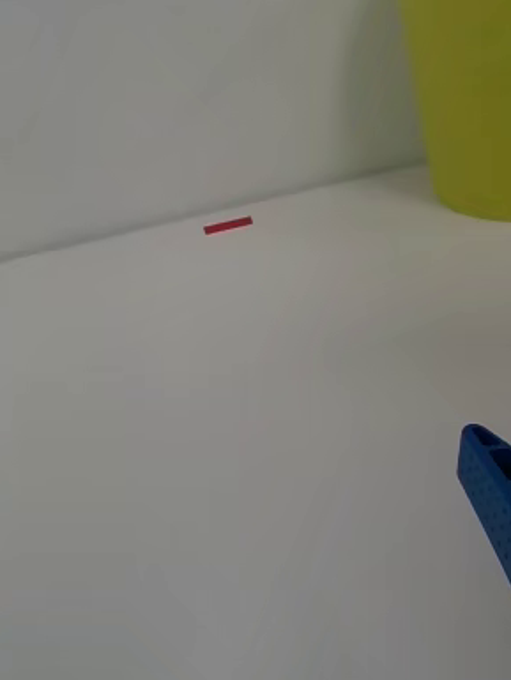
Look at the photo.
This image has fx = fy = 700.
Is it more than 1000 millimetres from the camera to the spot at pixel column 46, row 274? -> Nope.
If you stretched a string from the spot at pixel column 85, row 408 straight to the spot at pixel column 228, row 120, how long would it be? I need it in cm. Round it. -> It comes to 33 centimetres.
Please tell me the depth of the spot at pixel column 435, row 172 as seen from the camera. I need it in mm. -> Roughly 592 millimetres.
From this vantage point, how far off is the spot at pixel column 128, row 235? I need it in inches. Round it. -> The depth is 27 inches.
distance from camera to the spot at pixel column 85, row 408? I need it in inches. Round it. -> Around 18 inches.
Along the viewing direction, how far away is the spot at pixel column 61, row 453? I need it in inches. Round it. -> Looks like 16 inches.
